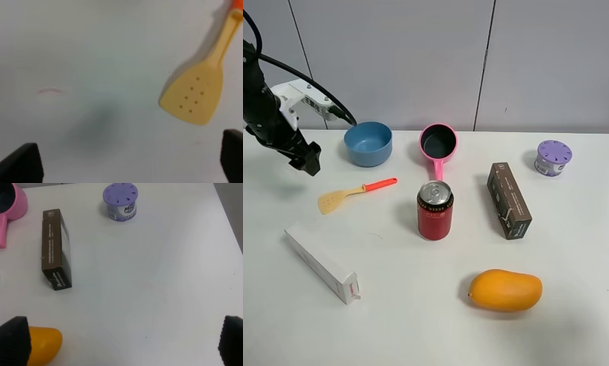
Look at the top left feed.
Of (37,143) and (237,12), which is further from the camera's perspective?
(37,143)

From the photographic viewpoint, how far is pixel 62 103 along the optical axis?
0.244 m

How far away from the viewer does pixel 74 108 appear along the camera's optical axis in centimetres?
24.3

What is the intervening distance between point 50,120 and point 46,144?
27mm

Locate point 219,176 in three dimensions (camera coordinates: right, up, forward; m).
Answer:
(0.097, -0.085, 0.231)

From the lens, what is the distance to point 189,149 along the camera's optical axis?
232mm

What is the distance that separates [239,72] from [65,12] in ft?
0.581

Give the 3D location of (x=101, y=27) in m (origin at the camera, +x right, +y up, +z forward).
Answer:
(-0.019, 0.062, 0.230)

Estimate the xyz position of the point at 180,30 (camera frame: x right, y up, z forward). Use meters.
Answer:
(0.056, 0.057, 0.221)

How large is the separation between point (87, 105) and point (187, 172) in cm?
12.2

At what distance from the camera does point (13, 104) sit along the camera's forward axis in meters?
0.251

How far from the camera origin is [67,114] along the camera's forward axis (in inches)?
9.62

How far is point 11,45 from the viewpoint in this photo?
0.244 m

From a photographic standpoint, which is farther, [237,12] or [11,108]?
[11,108]

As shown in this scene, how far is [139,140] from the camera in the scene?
23.7 centimetres

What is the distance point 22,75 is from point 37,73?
0.056 feet

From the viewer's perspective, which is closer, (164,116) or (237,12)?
(237,12)

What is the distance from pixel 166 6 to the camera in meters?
0.220

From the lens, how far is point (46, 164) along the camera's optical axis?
253 millimetres

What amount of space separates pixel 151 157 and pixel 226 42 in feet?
0.426

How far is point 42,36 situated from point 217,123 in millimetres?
195
